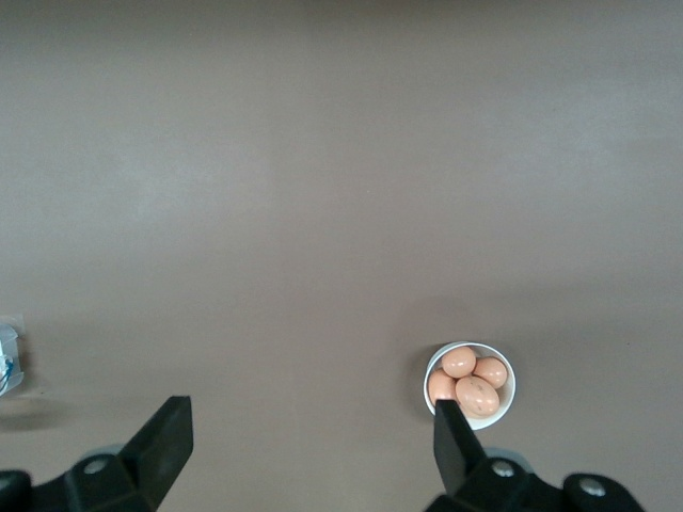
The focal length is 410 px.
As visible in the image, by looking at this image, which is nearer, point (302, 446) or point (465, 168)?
point (465, 168)

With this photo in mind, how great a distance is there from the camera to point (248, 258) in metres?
0.571

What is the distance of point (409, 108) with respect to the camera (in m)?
0.546

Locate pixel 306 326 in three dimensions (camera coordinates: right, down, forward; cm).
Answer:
(-5.2, 9.7, 57.9)

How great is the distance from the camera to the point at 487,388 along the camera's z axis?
511 millimetres

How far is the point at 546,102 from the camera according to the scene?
54.3 centimetres

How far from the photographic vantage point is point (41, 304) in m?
0.583

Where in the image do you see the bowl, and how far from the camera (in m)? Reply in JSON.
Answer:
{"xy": [509, 397], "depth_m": 0.548}

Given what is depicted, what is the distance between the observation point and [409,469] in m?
0.598

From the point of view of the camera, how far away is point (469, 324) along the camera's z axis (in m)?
0.575

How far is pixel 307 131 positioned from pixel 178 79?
186 mm

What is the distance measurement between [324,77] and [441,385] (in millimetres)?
434

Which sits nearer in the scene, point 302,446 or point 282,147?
point 282,147

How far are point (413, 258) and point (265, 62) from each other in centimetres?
32.8

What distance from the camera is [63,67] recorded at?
54.8cm

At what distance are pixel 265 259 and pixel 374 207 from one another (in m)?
0.166

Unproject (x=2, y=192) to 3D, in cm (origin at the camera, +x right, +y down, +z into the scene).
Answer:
(-47.3, -9.0, 56.7)
